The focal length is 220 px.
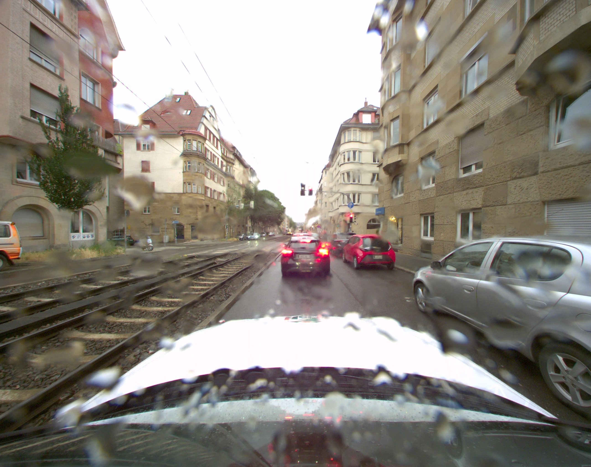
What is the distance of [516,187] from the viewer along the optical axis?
6967 mm

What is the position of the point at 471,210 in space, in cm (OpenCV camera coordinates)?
(700, -88, 899)

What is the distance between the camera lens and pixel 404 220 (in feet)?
47.8

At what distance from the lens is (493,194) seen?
7.80m

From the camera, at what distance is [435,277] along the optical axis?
3.85 m

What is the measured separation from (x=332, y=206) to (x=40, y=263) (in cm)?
4284

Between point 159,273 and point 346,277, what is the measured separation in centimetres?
695

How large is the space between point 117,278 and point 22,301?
109 inches

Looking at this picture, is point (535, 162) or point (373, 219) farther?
point (373, 219)

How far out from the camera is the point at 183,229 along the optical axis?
132ft

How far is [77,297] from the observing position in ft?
17.3

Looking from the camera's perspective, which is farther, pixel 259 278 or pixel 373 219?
pixel 373 219

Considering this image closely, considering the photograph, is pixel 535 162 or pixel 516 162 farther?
pixel 516 162

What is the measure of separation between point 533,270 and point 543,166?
6283 mm

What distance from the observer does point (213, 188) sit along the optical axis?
40808mm

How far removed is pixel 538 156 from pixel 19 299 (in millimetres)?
14136

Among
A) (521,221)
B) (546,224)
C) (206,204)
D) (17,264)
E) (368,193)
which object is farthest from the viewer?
(206,204)

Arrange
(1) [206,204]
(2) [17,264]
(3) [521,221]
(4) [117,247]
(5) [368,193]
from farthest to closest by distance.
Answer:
(1) [206,204] > (5) [368,193] > (4) [117,247] > (2) [17,264] > (3) [521,221]

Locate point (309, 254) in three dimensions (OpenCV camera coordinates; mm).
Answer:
(344, 773, 7677)

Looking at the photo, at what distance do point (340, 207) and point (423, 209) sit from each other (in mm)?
23049

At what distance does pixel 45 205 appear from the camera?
46.0 ft

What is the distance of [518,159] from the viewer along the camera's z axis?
6887 millimetres

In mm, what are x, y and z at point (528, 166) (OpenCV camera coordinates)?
(6810, -1932, 6568)
